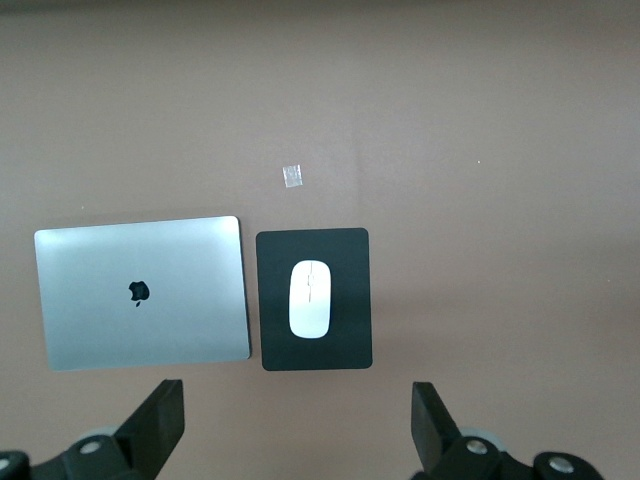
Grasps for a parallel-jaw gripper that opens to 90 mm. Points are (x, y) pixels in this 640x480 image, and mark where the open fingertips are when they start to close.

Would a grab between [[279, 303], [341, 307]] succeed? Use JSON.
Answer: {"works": true}

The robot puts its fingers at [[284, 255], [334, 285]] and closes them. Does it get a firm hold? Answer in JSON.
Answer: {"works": false, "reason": "slips"}

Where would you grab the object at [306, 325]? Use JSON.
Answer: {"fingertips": [[284, 298], [337, 300]]}

